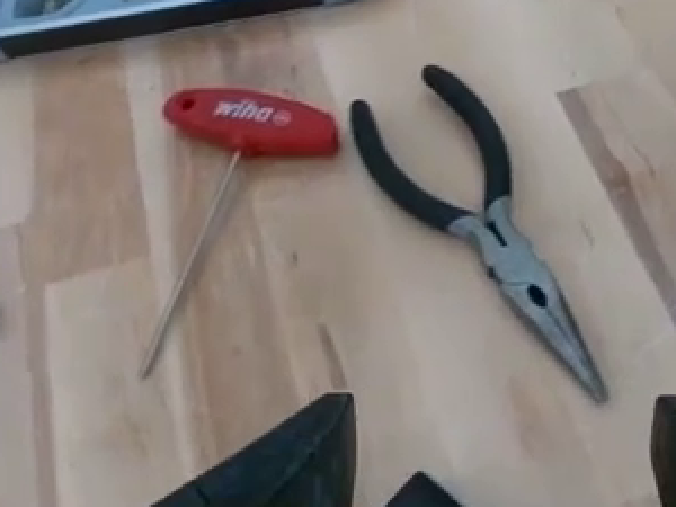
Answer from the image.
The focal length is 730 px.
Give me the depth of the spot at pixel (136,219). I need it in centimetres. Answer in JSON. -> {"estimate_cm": 31.5}
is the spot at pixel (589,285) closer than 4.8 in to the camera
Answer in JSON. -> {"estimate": false}
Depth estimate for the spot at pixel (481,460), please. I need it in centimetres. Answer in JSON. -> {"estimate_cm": 23.4}
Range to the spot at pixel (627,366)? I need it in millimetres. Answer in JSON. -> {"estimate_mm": 239}
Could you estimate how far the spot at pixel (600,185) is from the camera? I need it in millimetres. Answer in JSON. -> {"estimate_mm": 278}
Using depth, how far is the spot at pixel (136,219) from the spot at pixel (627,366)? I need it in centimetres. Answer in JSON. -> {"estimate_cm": 20.3}
